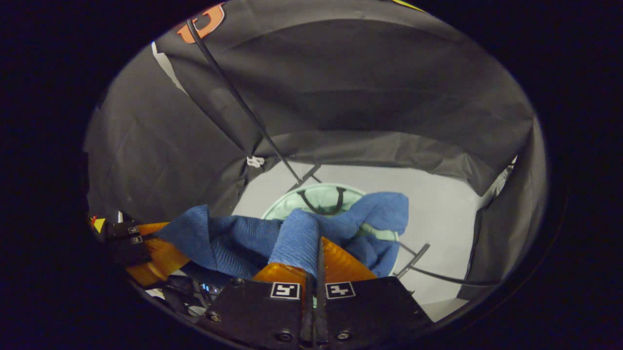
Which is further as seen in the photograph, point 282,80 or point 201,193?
point 201,193

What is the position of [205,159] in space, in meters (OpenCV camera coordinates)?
(-0.634, -0.108, 0.781)

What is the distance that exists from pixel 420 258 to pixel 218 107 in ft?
4.214

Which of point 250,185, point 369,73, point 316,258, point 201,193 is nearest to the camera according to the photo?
point 316,258

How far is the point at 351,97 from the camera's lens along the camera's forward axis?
0.518m

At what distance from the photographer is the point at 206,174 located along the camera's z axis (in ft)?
2.707

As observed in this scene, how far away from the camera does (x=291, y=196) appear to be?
15.27 inches

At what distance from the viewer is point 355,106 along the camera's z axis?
0.558 meters

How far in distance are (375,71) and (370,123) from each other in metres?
0.286

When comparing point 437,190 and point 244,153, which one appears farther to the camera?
point 244,153

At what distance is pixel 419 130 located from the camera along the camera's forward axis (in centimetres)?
57.0

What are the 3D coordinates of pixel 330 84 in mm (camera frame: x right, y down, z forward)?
(66, -374, 483)

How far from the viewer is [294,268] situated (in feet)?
0.287

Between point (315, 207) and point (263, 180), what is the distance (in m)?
0.691

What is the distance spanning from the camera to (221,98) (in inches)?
22.23

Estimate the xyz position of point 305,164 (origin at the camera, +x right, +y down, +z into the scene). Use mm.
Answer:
(-40, -76, 995)

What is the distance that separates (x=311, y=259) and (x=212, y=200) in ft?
3.391

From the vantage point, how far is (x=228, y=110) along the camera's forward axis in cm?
64.9

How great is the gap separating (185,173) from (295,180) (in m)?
0.691

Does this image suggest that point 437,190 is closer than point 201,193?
Yes

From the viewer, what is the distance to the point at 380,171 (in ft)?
2.678

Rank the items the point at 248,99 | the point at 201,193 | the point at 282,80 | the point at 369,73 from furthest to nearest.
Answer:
the point at 201,193 > the point at 248,99 > the point at 282,80 > the point at 369,73

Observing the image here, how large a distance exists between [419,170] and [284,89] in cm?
83.4
